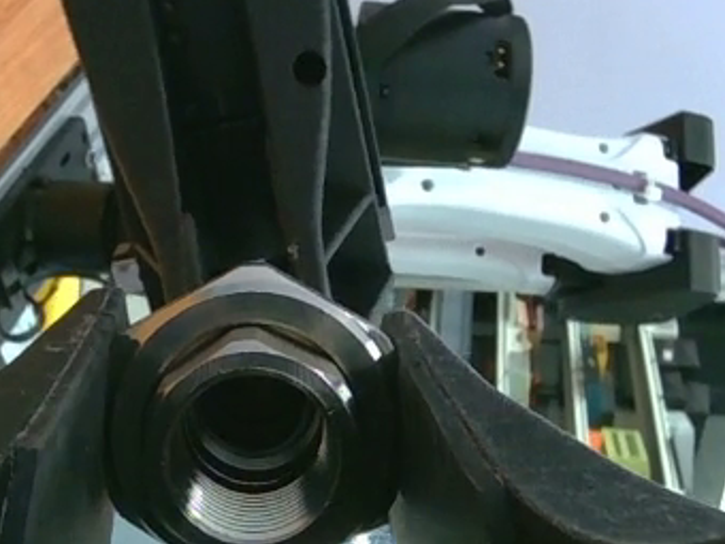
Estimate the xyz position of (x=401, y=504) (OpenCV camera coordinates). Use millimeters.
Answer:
(5, 30, 122)

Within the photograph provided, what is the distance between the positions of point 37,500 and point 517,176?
1.193 feet

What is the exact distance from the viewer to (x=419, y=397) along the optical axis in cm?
10.7

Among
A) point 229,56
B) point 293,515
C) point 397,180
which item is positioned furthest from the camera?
point 397,180

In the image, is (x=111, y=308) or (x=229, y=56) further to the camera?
(x=229, y=56)

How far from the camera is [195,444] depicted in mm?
120

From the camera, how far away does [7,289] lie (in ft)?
1.839

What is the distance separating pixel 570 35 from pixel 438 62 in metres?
0.528

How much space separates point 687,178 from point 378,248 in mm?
289

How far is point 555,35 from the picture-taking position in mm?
800

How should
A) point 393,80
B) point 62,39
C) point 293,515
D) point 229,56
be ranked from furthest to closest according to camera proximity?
point 62,39 > point 393,80 > point 229,56 > point 293,515

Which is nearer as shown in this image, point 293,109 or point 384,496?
point 384,496

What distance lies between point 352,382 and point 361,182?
0.124 meters

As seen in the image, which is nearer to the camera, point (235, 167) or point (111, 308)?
point (111, 308)

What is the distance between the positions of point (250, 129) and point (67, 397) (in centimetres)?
13.8

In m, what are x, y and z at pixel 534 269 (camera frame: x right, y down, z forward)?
(0.092, -0.002, 0.520)

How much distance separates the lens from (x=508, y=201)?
424 mm

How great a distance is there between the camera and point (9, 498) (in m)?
0.077

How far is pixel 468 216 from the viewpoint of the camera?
0.423 meters

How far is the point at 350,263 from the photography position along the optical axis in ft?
0.790

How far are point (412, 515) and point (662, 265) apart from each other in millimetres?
379

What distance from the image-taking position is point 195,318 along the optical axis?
120mm

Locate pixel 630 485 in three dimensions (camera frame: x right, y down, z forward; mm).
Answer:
(21, 17, 79)
